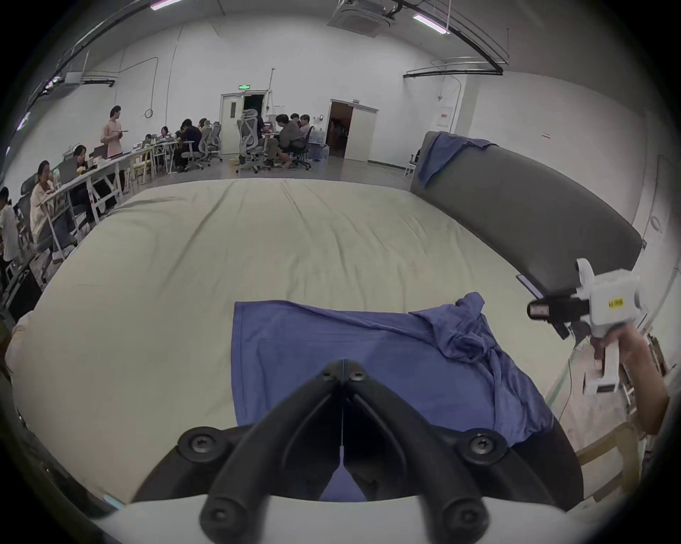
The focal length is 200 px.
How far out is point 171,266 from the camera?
0.39 m

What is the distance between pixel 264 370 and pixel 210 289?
220mm

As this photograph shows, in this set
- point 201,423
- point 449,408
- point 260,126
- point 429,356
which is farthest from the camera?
point 260,126

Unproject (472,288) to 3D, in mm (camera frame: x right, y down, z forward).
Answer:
(400, 48, 529)

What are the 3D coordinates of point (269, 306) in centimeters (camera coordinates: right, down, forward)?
(-13.6, 6.4, 36.5)

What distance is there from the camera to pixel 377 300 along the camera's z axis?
0.43 meters

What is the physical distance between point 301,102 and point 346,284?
23.095 ft

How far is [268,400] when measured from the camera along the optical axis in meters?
0.23

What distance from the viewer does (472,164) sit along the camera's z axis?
0.85m

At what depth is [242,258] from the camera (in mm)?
464

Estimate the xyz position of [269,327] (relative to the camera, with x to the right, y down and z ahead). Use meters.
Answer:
(-0.124, 0.095, 0.330)

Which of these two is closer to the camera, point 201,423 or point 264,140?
point 201,423

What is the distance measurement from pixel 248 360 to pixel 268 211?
22.34 inches

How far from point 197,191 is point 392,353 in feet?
3.61

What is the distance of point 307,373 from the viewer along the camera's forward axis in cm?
27.4

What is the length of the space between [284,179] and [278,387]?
3.797 feet

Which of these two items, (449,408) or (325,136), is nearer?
(449,408)

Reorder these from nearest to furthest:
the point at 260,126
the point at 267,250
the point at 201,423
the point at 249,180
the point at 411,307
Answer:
the point at 201,423 < the point at 411,307 < the point at 267,250 < the point at 249,180 < the point at 260,126

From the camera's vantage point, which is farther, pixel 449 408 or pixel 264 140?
pixel 264 140

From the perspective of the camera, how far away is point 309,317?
1.182 feet

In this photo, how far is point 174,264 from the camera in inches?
15.72

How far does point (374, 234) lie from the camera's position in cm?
68.2

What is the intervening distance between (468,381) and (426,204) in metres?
1.14
